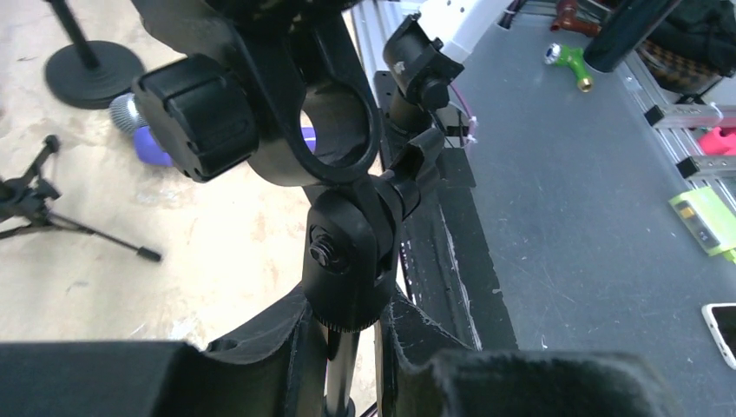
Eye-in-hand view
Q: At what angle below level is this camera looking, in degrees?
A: 59 degrees
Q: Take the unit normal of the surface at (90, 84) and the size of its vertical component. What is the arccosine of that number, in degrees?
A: 6 degrees
